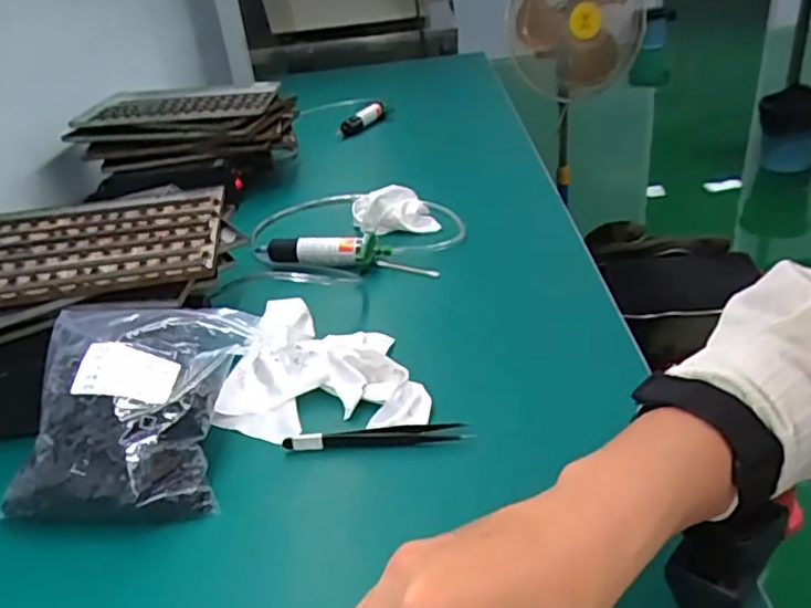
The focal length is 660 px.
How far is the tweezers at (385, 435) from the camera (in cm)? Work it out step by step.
Opposite edges: (282, 443), (458, 431)
Actual size across the line of sight: about 11.7 cm
Size in pixels = sqrt((458 - 282)^2 + (443 - 431)^2) = 176 px
Depth = focal length * actual size / size in pixels = 660 * 11.7 / 176 = 43.9 cm
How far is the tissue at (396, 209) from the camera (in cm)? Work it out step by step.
Opposite edges: (353, 225), (439, 223)
Actual size across the line of sight: about 9.5 cm
Size in pixels = sqrt((439 - 353)^2 + (225 - 223)^2) = 86 px
Depth = focal length * actual size / size in pixels = 660 * 9.5 / 86 = 72.9 cm
